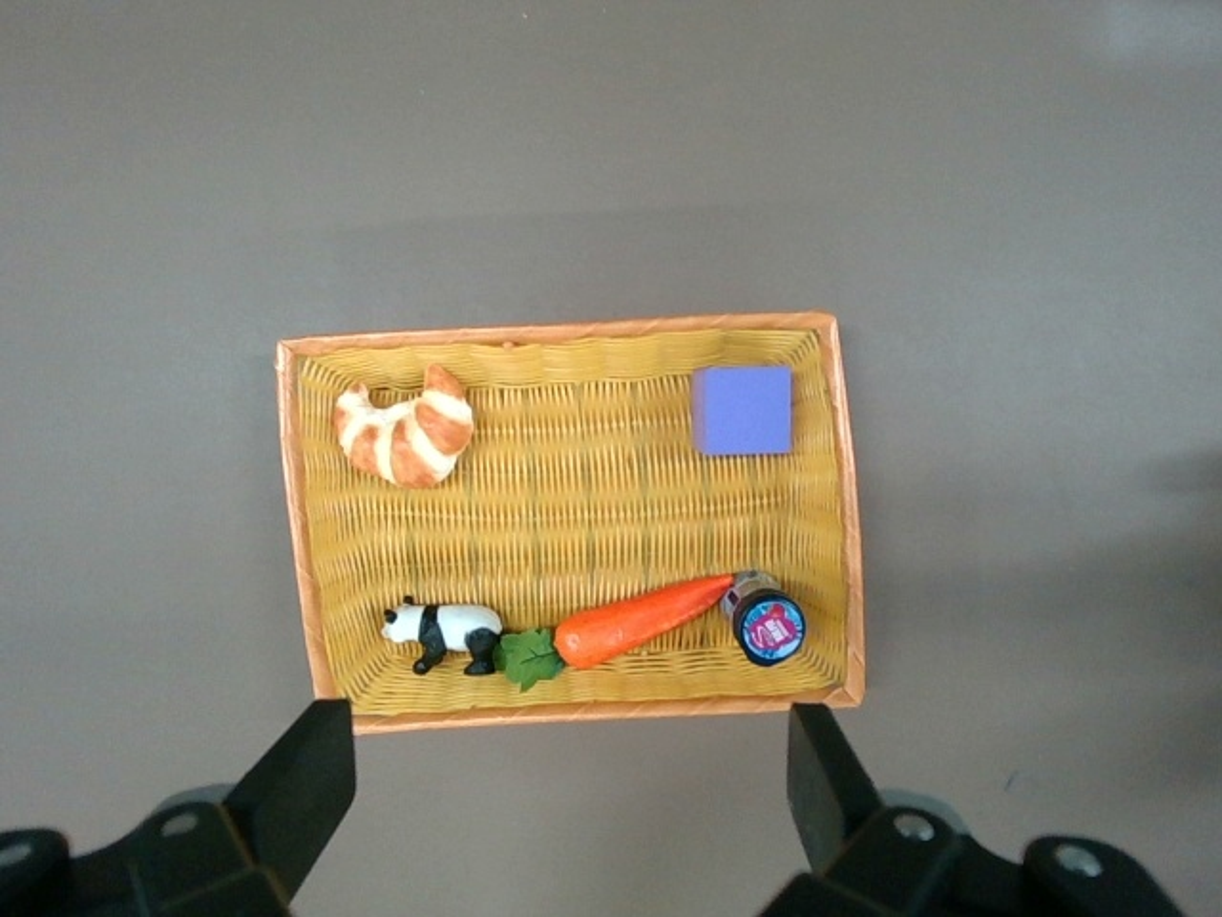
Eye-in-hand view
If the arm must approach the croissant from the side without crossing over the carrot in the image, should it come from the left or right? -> Left.
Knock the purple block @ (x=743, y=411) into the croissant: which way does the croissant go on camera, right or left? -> Left.
